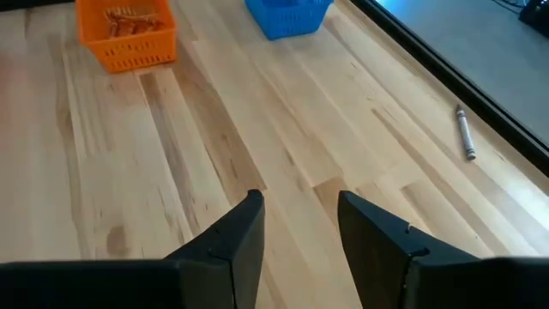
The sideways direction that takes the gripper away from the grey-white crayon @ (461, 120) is left.
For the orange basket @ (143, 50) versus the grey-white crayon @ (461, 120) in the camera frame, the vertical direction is up.
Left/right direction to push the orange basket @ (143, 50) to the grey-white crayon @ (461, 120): right.
